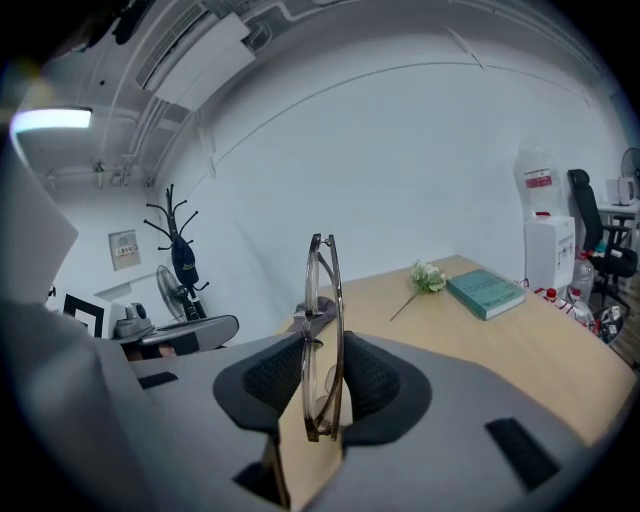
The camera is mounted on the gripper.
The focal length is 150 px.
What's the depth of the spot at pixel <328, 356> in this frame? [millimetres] approx. 421 millimetres
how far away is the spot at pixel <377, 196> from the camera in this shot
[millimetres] approx. 931 millimetres
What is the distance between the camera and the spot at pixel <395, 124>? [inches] approx. 31.0 inches
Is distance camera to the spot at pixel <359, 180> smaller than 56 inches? yes
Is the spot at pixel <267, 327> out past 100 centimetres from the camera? yes
